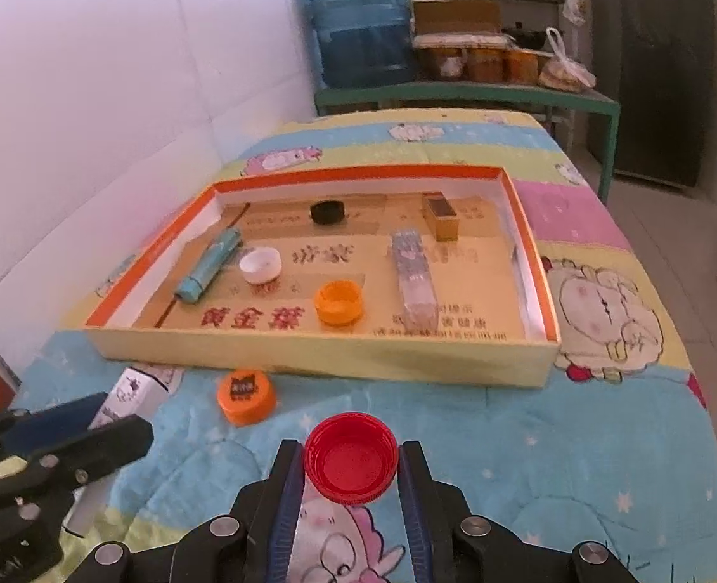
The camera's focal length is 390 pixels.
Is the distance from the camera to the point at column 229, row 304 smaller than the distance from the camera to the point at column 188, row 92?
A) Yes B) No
A)
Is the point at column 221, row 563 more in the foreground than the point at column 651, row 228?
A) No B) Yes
B)
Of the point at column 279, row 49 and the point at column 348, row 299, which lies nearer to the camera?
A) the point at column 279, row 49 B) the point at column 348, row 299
B)
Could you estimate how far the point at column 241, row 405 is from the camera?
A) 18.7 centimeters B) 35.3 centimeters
A)
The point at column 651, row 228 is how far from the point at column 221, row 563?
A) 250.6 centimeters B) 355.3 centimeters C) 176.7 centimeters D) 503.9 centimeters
C)
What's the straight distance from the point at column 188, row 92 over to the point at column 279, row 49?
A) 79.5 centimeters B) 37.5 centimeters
B)
